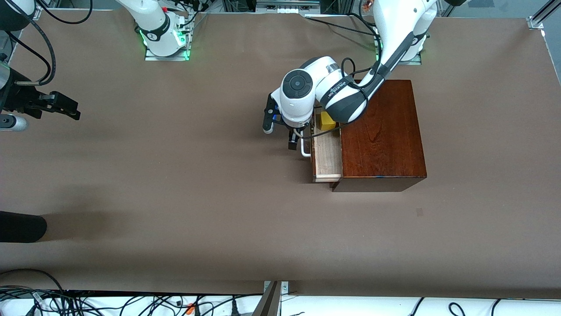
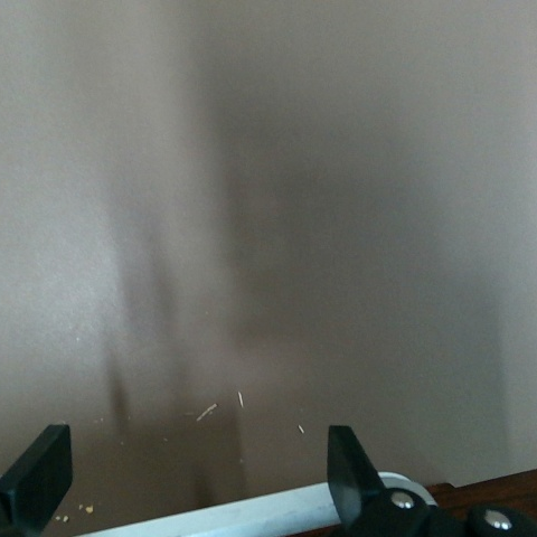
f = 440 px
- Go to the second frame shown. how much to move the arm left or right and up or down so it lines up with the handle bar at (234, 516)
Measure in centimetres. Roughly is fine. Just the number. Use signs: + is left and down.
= [-1, +3]
